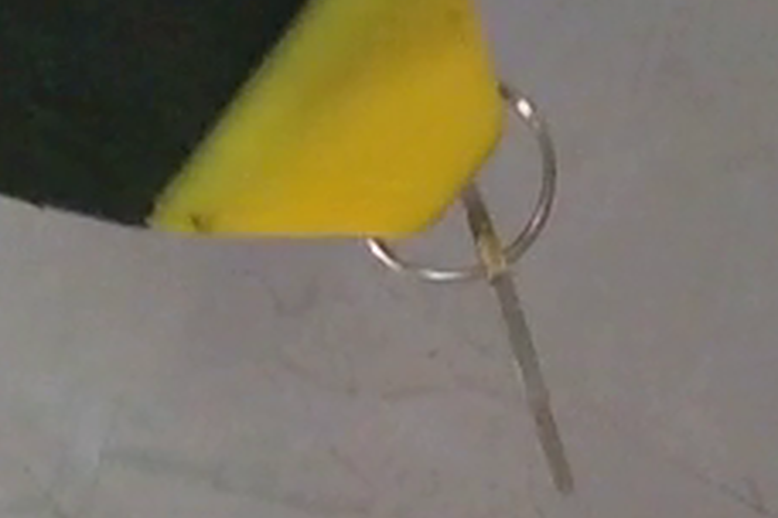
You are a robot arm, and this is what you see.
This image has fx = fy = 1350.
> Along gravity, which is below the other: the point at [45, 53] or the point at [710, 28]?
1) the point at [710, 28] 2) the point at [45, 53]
1
